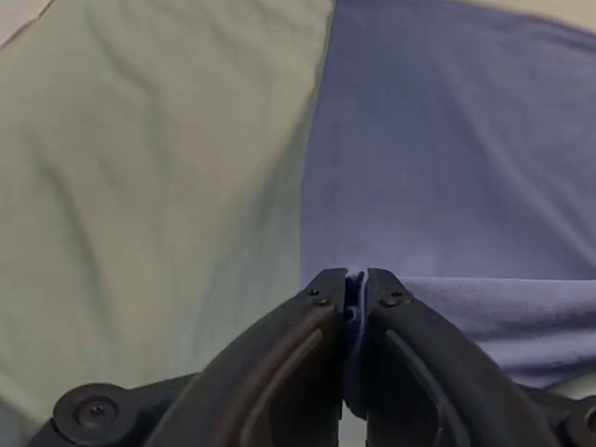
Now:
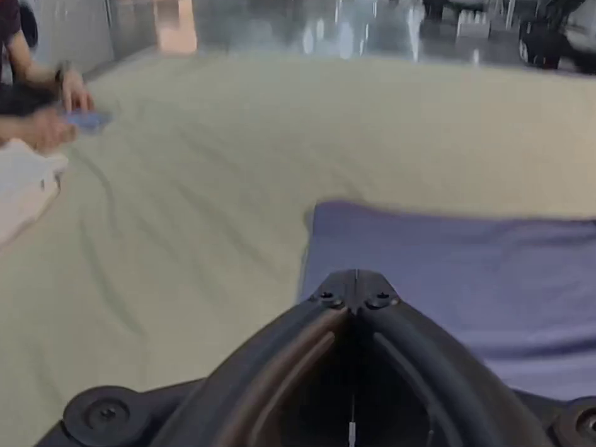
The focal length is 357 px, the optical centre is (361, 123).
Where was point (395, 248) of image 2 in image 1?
[419, 18]
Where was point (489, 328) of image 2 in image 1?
[514, 95]
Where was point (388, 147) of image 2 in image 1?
out of view
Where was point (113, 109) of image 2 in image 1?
out of view
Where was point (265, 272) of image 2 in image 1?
[289, 29]
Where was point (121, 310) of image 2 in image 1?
[131, 72]
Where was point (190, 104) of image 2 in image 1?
out of view
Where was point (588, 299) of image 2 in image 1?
out of view
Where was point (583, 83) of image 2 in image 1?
out of view
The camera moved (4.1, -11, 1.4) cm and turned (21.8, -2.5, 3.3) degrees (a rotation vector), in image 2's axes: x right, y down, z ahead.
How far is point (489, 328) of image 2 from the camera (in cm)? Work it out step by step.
Same point in image 1: (514, 95)
Lens distortion: too large to triangulate
Estimated depth ≈ 28.9 cm
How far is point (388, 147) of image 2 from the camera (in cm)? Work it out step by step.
Same point in image 1: out of view, so can't triangulate
Estimated depth ≈ 57.0 cm
